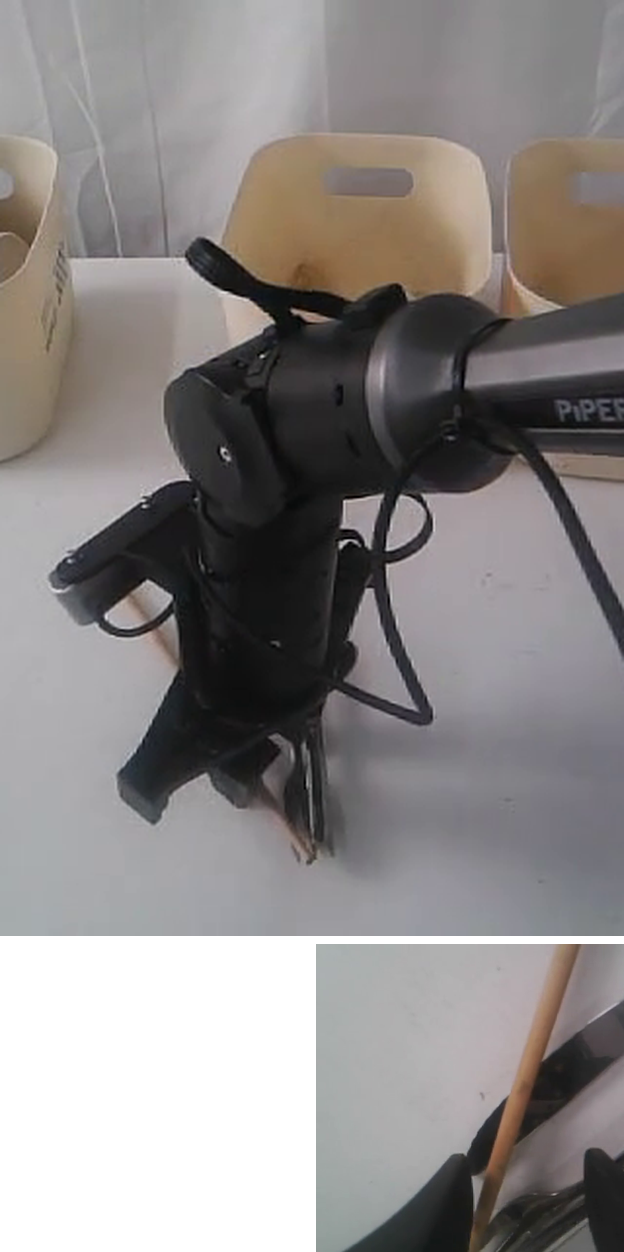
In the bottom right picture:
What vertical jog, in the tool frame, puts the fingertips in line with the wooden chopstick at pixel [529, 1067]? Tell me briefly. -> 4.3cm up.
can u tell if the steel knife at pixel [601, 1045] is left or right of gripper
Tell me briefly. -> Easy: right.
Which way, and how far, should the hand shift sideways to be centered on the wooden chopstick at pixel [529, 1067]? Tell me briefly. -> About 0.3cm right.
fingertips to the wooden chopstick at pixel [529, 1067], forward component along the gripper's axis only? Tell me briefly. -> 0.8cm or so.
